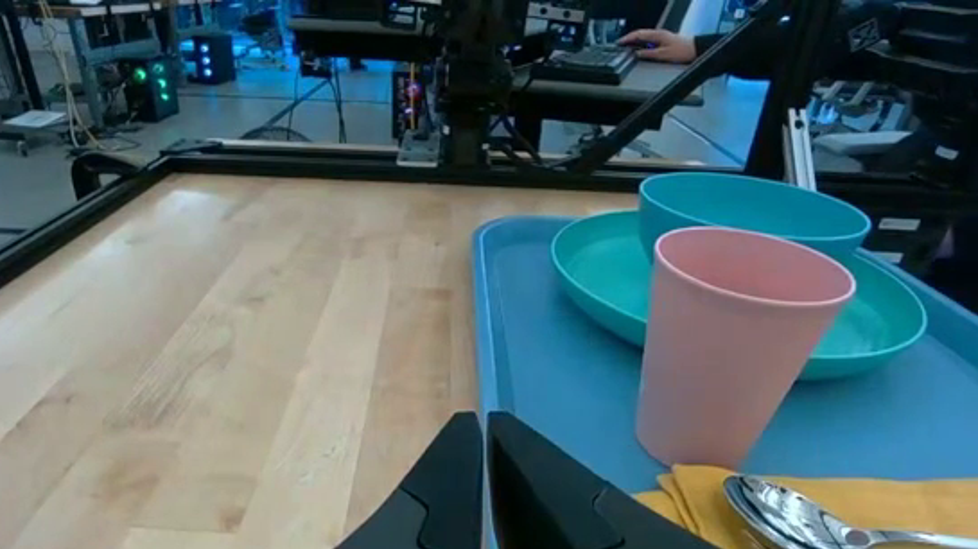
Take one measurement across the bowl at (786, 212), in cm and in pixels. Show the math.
Physical span: about 15.1 cm
Edges: (641, 217), (865, 217)
Apparent span = 865 - 641 = 224 px
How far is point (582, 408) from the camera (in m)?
0.345
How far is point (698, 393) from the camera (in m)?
0.279
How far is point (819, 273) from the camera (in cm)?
26.8
